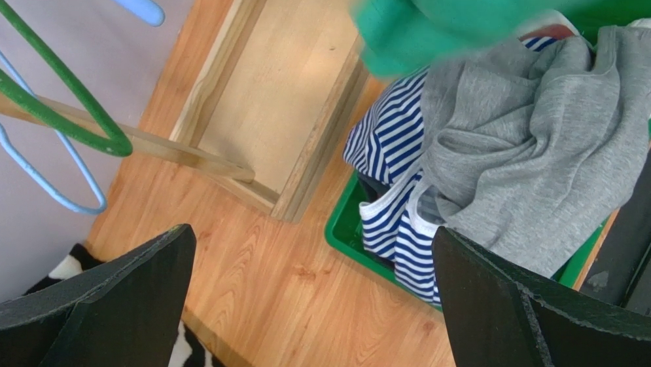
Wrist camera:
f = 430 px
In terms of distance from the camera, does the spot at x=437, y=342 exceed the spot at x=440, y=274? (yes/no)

yes

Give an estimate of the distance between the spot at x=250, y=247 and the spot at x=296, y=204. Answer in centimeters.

11.0cm

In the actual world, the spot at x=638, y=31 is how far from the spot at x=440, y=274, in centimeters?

38.3cm

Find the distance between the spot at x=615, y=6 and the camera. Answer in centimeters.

43.5cm

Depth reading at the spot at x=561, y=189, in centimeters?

31.3cm

